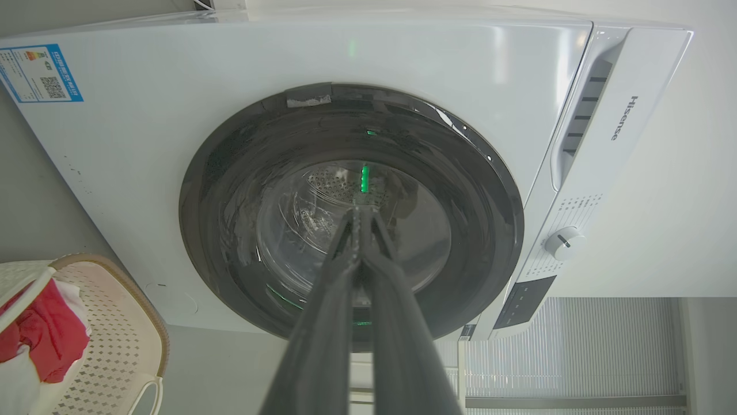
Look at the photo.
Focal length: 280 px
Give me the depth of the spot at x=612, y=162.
38.6cm
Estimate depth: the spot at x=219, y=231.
42.1cm
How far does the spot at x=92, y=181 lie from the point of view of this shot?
44.1cm
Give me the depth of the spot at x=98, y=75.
34.5cm
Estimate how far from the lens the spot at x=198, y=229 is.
41.3cm
